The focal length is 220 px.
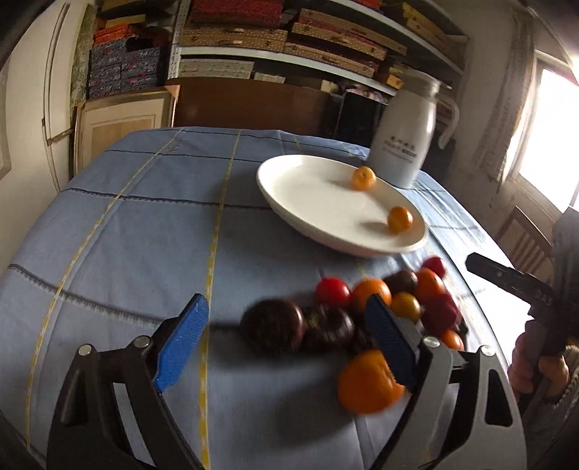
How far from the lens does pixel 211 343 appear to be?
5.60 inches

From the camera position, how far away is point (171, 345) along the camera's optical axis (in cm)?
6.9

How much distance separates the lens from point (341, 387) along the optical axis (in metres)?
0.116

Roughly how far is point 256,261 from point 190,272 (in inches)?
2.53

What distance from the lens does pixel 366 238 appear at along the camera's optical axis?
0.268 m

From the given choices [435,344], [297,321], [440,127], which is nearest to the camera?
[435,344]

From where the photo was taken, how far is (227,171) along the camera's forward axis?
35.0 cm

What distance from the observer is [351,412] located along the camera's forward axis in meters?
0.116

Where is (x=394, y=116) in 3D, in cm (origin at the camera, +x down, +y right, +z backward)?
(-27.9, 24.7, -41.0)

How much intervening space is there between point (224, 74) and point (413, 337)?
127.0 centimetres

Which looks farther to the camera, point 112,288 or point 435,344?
point 112,288

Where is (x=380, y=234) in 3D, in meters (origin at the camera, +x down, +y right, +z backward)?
(-0.005, 0.129, -0.285)

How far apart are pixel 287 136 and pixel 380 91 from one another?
1.005 m

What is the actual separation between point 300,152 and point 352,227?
29.5 cm

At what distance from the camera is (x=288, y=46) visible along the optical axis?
0.821 m

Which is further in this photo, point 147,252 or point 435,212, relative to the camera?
point 435,212

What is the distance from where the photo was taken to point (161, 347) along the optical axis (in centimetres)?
6.5

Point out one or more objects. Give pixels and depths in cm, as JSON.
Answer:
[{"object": "plate", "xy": [307, 202], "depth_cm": 30.9}, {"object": "dark fruit", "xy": [273, 325], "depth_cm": 13.8}, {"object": "big orange", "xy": [366, 383], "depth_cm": 10.6}]
